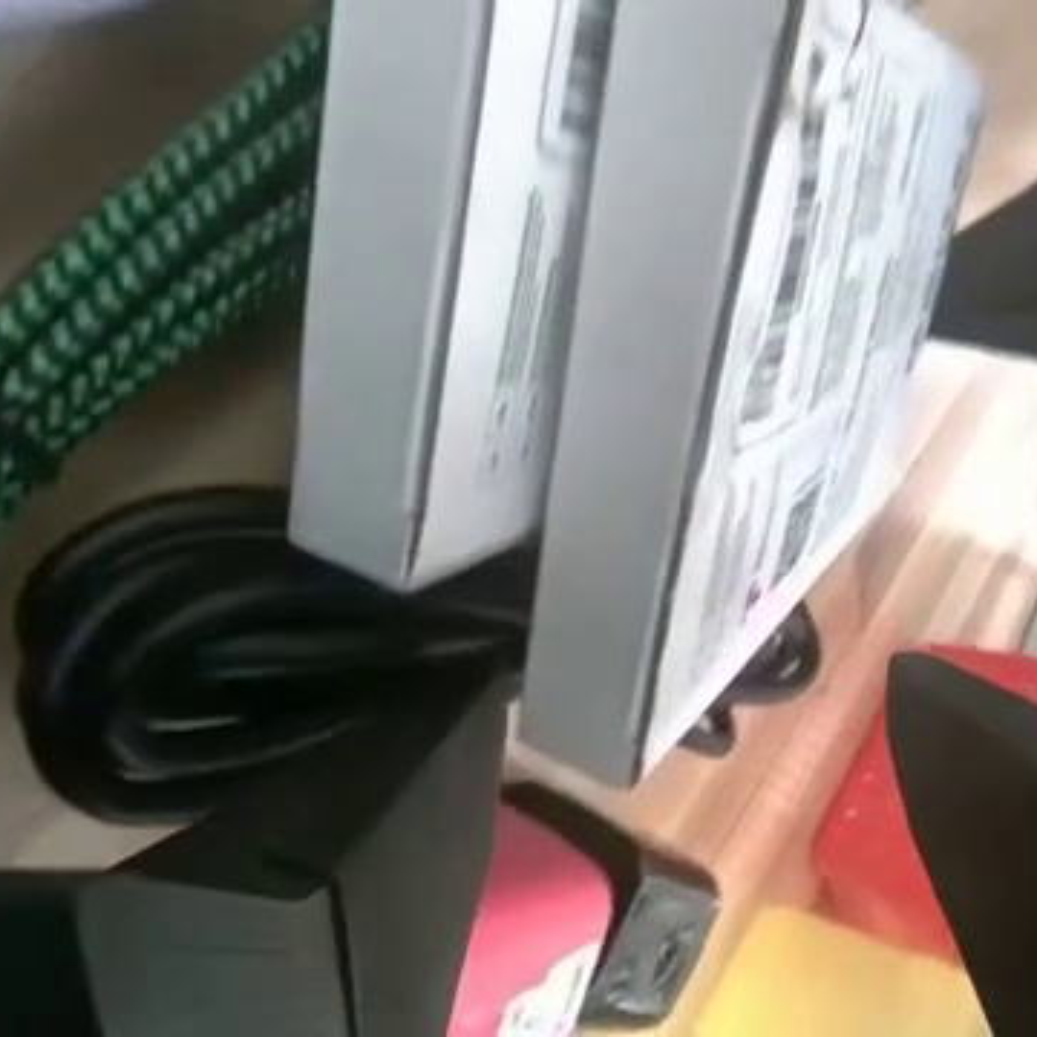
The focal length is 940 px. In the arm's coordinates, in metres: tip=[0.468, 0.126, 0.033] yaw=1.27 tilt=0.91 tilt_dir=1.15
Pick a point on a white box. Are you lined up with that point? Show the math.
White box: pixel (465, 76)
Where the gripper would land if it went straight down: (702, 682)
Gap right in the picture ≈ -0.026 m
Gap up in the picture ≈ 0.064 m
Picture right, in the arm's axes = (cos(yaw), sin(yaw)) = (cos(1.27), sin(1.27)) = (0.296, 0.955)
Picture up, in the arm's axes = (-sin(yaw), cos(yaw)) = (-0.955, 0.296)
Move = gap right × picture right + gap up × picture up = -0.026 × (0.296, 0.955) + 0.064 × (-0.955, 0.296) = (-0.069, -0.006) m
Target = tip + move = (0.468, 0.126) + (-0.069, -0.006) = (0.399, 0.120) m
Length of the move = √((-0.069)² + (-0.006)²) = 0.069 m
Lined up (within 0.02 m)? 0.069 ≥ 0.02, so no
